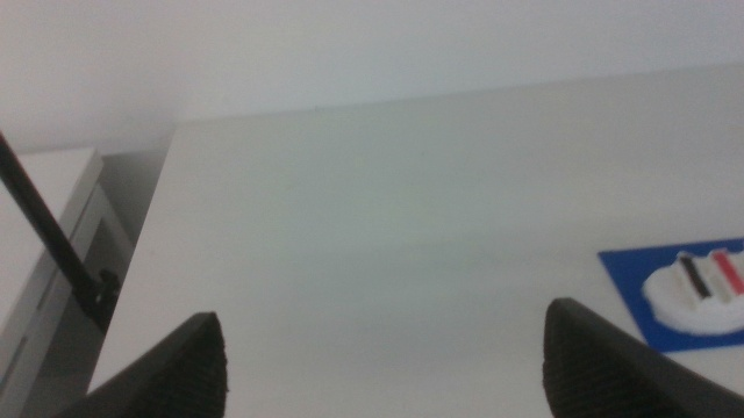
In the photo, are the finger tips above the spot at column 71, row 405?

yes

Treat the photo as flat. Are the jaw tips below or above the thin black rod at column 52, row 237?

below

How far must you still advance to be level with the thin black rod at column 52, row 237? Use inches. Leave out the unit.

12.6

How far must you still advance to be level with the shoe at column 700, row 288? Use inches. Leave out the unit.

8.5

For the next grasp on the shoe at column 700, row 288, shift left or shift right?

right

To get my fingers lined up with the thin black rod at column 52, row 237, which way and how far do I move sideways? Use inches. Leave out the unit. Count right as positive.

-11.0

